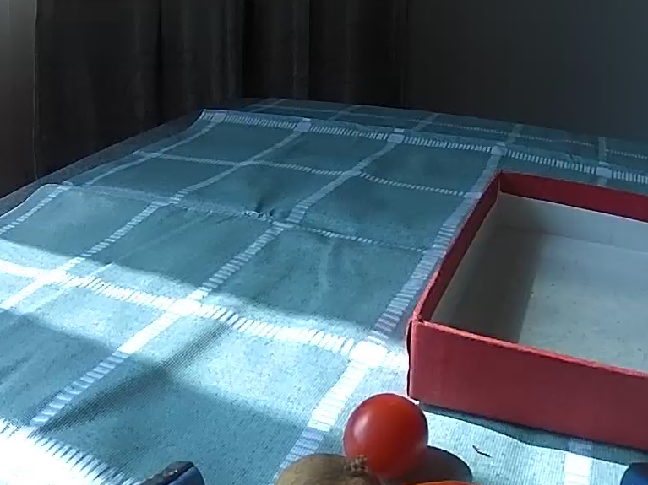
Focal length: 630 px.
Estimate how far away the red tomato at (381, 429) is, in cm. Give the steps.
Actual size: about 2.5 cm
Opposite edges: (353, 411), (421, 456)
Size in the image = sqrt((421 - 353)^2 + (456 - 411)^2) = 82 px
Distance from the camera = focal length * actual size / size in the image = 630 * 2.5 / 82 = 19.2 cm
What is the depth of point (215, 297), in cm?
28.2
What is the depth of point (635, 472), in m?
0.128
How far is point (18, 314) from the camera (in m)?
0.256
